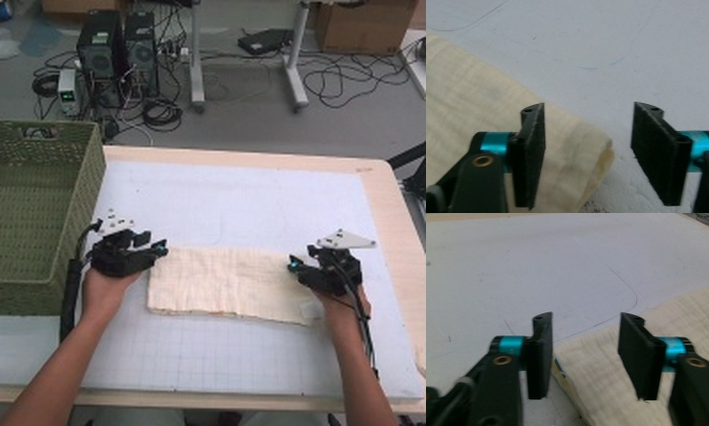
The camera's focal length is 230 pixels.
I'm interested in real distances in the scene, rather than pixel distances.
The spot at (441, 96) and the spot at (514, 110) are six centimetres apart.
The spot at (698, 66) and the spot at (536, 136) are sixteen centimetres apart.
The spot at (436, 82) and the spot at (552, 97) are eight centimetres apart.
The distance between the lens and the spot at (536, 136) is eight centimetres.
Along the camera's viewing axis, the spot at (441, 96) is fourteen centimetres out.
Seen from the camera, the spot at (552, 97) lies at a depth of sixteen centimetres.
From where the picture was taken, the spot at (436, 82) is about fourteen centimetres away.
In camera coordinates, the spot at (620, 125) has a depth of fourteen centimetres.
